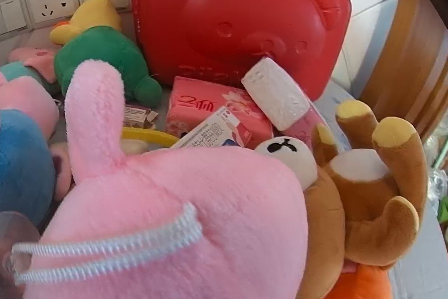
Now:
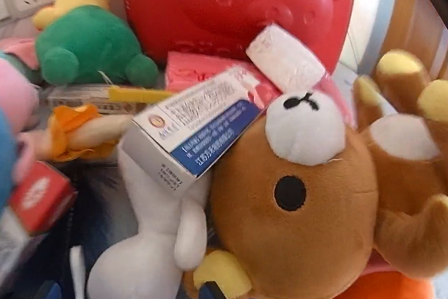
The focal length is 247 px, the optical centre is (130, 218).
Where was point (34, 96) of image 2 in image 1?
[56, 111]
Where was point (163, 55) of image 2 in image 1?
[167, 78]
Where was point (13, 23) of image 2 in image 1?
[28, 33]
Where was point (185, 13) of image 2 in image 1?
[190, 42]
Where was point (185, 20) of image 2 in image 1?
[189, 48]
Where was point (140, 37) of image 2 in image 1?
[148, 60]
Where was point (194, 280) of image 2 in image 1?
hidden
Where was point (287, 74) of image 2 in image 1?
[275, 105]
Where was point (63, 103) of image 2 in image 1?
hidden
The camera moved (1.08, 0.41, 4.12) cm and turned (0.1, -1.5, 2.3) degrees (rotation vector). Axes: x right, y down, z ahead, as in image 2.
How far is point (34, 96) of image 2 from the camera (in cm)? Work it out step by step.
In image 1: (56, 111)
Lens distortion: too large to triangulate
Estimated depth ≈ 18.3 cm
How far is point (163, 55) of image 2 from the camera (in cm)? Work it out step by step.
In image 1: (167, 78)
Lens distortion: too large to triangulate
Estimated depth ≈ 23.5 cm
